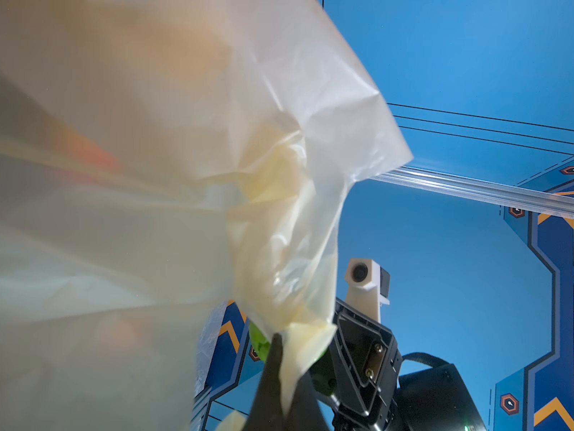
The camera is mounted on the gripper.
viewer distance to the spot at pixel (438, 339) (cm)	68.4
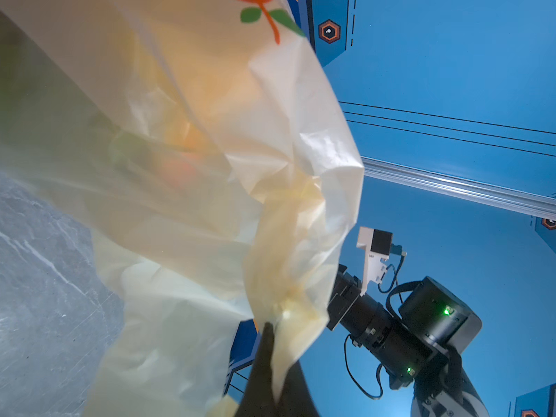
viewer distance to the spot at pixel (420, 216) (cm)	77.3
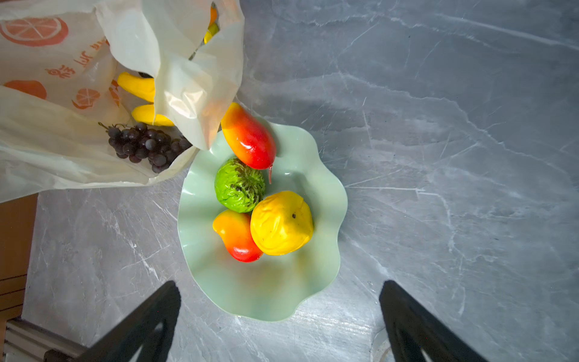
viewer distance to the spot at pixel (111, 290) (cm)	40.8
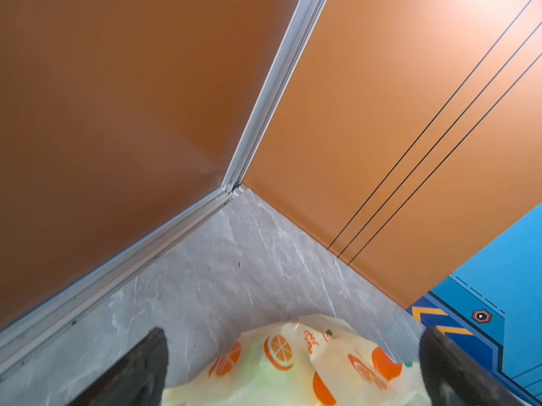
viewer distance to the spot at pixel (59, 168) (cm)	30.1
